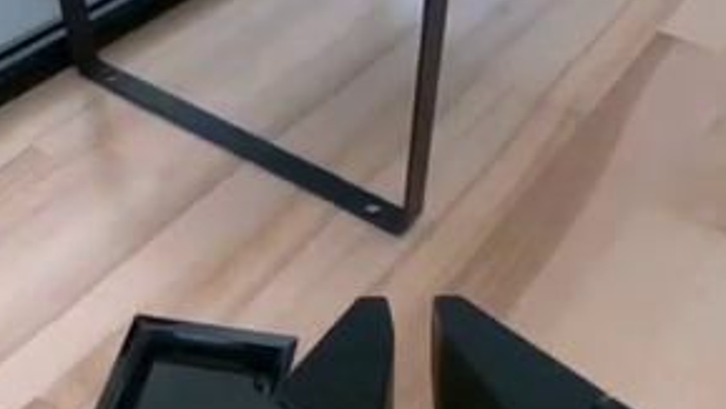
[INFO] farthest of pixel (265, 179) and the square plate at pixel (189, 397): pixel (265, 179)
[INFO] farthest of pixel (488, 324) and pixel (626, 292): pixel (626, 292)
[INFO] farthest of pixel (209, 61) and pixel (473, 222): pixel (209, 61)
